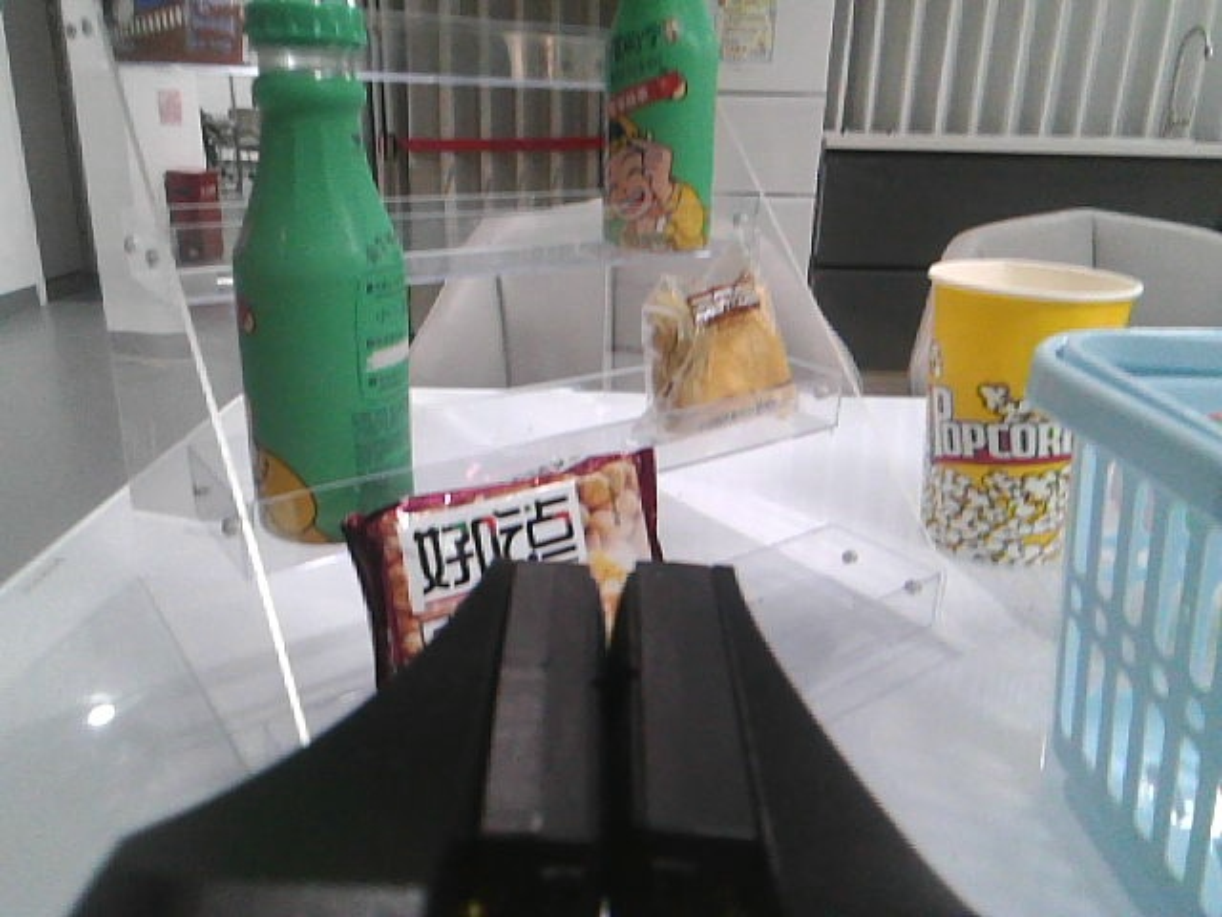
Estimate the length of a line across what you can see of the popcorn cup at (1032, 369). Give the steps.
Real size ≈ 19.4 cm
Edges: (1025, 561), (1036, 262)
Apparent size = √((1036 - 1025)² + (561 - 262)²) = 299 px
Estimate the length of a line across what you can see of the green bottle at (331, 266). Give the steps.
Real size ≈ 6.2 cm
Edges: (236, 275), (401, 261)
Apparent size = √((401 - 236)² + (275 - 261)²) = 166 px
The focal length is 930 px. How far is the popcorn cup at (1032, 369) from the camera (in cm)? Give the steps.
Depth = focal length × real size / apparent size = 930 × 19.4 / 299 = 60.3 cm
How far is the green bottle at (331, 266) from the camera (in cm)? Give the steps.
Depth = focal length × real size / apparent size = 930 × 6.2 / 166 = 34.7 cm
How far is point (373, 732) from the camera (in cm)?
7.7
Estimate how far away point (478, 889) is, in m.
0.071
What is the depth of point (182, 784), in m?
0.391
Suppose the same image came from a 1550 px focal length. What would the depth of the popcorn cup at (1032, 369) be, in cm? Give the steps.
Depth = focal length × real size / apparent size = 1550 × 19.4 / 299 = 100.6 cm
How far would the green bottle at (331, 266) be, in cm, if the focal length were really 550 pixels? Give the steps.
Depth = focal length × real size / apparent size = 550 × 6.2 / 166 = 20.5 cm
